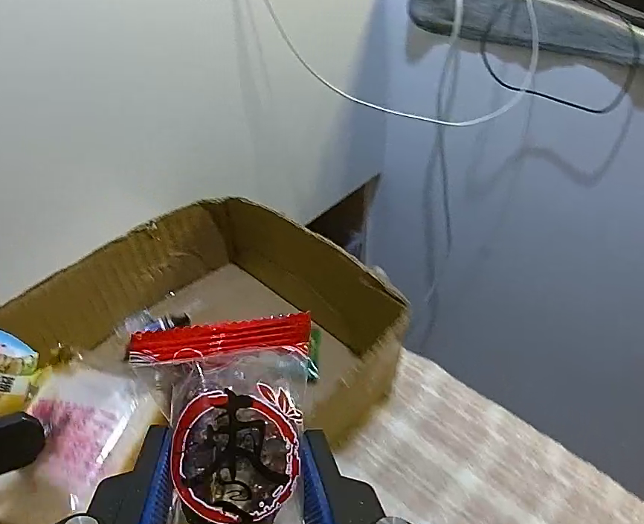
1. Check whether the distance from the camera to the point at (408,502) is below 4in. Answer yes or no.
no
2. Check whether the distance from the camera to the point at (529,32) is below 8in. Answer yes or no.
no
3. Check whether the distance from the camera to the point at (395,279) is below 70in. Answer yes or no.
yes
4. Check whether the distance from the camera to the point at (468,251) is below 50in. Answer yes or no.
yes
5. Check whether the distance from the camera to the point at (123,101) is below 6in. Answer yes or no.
no
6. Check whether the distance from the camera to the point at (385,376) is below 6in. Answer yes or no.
no
